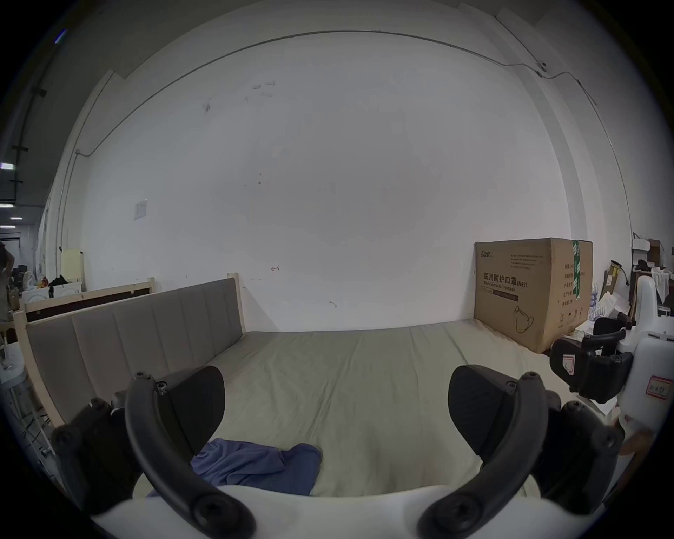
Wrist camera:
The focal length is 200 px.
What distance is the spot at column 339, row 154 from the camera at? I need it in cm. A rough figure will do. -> about 107 centimetres
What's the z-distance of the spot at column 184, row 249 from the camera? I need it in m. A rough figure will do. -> about 1.18 metres
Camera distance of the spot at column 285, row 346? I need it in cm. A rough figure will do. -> about 96 centimetres
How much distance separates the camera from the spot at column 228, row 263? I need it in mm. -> about 1168 millimetres
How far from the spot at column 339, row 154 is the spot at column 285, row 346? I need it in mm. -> about 1128 millimetres
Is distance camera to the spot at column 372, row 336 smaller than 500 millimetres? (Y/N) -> N
